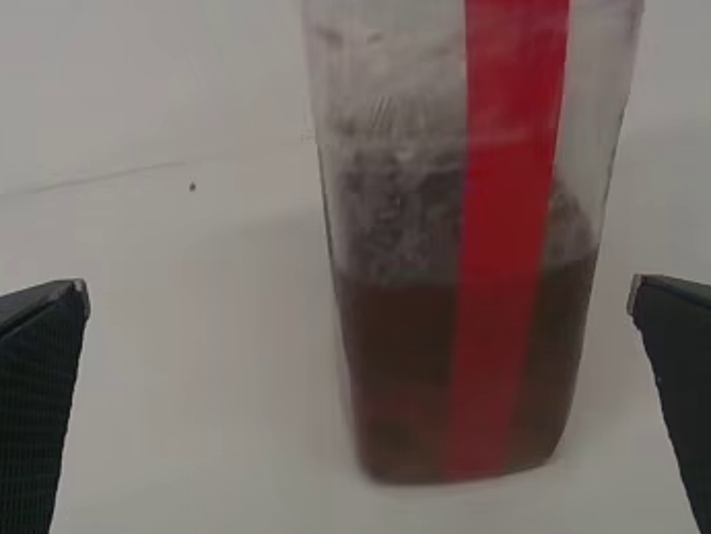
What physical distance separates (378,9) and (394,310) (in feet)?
0.17

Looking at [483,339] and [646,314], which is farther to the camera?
[483,339]

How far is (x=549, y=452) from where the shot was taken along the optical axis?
163mm

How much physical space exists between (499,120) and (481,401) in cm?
5.5

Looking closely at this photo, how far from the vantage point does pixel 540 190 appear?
0.12 m

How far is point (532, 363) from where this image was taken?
5.71 inches

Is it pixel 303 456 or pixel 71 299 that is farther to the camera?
pixel 303 456

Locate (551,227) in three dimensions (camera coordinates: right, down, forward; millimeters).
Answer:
(30, -6, 128)

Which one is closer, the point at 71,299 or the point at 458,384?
the point at 71,299

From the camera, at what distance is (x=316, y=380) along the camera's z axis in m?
0.18

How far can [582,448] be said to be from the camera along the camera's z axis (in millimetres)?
166

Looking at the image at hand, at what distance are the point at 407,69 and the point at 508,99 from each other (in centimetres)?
1.5

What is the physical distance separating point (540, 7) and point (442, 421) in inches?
3.02

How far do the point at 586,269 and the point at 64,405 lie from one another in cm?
8.7

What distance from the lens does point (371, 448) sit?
0.16 m

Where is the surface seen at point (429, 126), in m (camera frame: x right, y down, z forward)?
(0.011, -0.020, 0.117)

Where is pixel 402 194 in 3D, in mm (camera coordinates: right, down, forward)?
(7, -11, 124)

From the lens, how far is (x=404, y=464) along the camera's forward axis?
16.0 centimetres

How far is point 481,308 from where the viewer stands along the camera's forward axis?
136 millimetres

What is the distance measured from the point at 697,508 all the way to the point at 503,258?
0.162 feet

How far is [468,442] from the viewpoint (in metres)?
0.15
